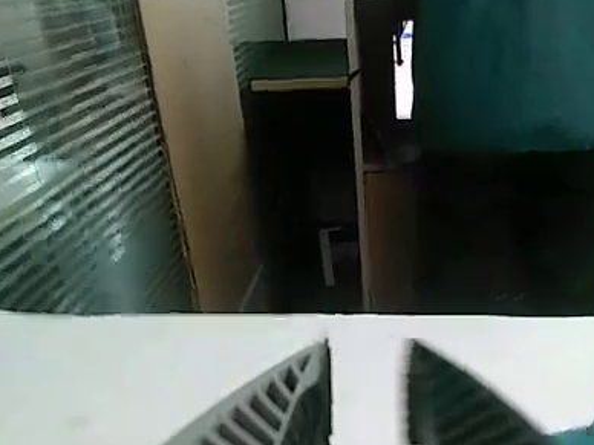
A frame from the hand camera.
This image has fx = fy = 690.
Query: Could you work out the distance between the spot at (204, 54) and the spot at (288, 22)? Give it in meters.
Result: about 0.847 meters
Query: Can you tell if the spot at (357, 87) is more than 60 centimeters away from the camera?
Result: yep
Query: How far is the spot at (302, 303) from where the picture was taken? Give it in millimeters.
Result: about 1895 millimeters
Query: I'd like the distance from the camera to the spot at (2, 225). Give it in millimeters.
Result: about 867 millimeters
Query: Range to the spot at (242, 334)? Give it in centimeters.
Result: about 58.4 centimeters
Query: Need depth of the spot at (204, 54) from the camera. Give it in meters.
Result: about 1.421 meters
